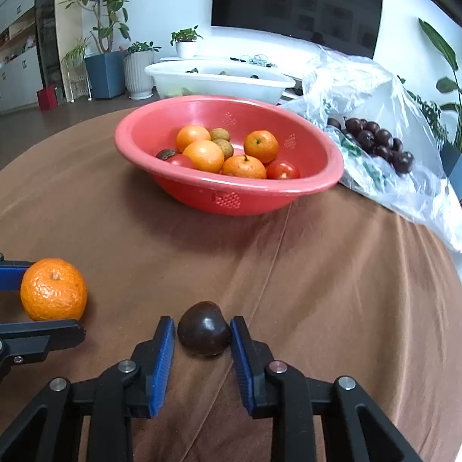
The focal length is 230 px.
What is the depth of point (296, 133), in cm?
20.4
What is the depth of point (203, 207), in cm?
16.8
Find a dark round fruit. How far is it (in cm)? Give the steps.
Position in the image: (203, 330)
Edge pixels: (191, 307), (215, 354)
Size in the image = √((215 − 191)² + (354 − 307)²) = 53 px
Real size ≈ 2.8 cm
Distance from the camera = focal length × real size ÷ size in the image = 230 × 2.8 ÷ 53 = 12.2 cm
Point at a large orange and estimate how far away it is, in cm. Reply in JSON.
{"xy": [53, 287], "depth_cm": 9.9}
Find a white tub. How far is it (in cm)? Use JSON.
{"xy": [171, 78], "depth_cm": 22.3}
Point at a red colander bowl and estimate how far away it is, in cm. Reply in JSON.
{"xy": [146, 131], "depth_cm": 18.8}
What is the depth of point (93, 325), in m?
0.127
